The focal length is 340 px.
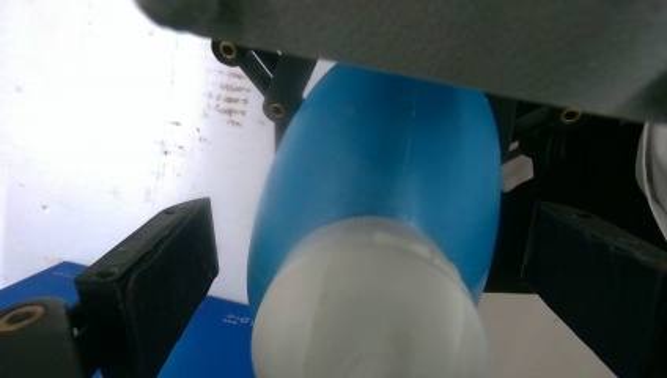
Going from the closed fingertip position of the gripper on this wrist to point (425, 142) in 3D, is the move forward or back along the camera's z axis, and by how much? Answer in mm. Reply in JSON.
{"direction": "back", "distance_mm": 38}

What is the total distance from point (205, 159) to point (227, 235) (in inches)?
3.23

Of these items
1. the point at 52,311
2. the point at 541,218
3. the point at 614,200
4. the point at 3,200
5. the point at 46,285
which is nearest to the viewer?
the point at 52,311

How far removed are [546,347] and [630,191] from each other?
941mm

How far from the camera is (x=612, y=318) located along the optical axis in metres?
0.072

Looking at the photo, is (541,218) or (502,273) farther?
(502,273)

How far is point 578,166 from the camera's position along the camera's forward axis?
0.483 meters

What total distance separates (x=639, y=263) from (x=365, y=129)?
0.060 meters

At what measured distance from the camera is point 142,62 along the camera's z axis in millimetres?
329

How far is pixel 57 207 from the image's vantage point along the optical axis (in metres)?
0.361

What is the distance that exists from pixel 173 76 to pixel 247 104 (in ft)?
0.252

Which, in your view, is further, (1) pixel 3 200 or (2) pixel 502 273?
(2) pixel 502 273

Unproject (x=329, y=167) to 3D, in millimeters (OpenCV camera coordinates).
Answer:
(-1, -5, 76)

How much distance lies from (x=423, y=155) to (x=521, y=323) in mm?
1288

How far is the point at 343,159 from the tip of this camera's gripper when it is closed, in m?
0.041

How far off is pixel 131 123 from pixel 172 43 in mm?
90

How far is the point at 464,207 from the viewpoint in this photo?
0.254 ft

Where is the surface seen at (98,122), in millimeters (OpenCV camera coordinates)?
(-238, -68, 342)

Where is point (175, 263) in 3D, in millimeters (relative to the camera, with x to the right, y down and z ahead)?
(-38, 18, 82)

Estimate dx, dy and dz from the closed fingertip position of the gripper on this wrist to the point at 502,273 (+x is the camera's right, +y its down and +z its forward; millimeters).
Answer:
(234, 113, 377)

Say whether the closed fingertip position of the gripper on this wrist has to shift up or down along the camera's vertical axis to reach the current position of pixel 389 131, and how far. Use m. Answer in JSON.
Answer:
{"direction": "up", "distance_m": 0.020}

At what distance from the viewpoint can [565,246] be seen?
0.273 ft

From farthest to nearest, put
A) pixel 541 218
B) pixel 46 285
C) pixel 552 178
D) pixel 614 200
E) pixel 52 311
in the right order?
1. pixel 552 178
2. pixel 614 200
3. pixel 46 285
4. pixel 541 218
5. pixel 52 311

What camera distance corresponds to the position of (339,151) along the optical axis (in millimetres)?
76

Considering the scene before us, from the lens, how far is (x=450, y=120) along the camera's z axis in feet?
0.255

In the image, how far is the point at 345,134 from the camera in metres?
0.077
